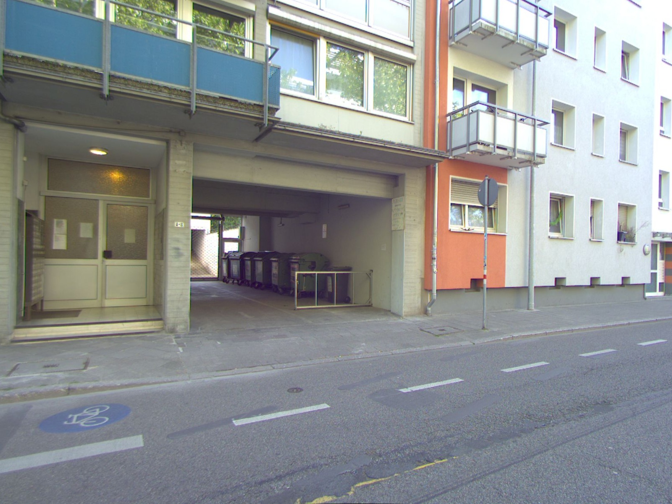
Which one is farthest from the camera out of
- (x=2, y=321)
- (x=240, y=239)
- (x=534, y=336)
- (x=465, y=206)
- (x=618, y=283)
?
(x=240, y=239)

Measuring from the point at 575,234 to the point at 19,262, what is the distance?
1427cm

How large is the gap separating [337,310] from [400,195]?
311 centimetres

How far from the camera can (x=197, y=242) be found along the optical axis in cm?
3318

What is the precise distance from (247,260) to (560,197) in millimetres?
11909

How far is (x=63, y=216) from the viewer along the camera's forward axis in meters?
8.98

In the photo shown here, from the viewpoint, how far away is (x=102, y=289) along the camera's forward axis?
367 inches

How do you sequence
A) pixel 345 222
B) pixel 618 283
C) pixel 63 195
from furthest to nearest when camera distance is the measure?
pixel 618 283 → pixel 345 222 → pixel 63 195

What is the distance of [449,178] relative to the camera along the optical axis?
10.8 m

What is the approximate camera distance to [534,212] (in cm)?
1199

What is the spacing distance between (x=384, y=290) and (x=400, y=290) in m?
1.01

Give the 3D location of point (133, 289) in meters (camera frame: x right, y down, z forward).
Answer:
(-4.57, 0.81, 9.62)

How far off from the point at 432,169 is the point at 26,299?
8.54m

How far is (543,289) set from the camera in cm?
1253

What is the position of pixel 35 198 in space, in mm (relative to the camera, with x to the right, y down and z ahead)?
(-6062, -1026, 8705)

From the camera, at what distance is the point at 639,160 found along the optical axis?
1476cm

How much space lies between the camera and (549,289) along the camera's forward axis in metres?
12.6

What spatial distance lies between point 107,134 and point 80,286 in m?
3.54

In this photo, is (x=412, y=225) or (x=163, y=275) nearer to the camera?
(x=163, y=275)

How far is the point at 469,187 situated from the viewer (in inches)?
442

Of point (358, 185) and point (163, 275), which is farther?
point (358, 185)

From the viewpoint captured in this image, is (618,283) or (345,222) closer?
(345,222)

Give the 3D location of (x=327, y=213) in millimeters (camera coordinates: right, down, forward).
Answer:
(-271, -1235, 13954)
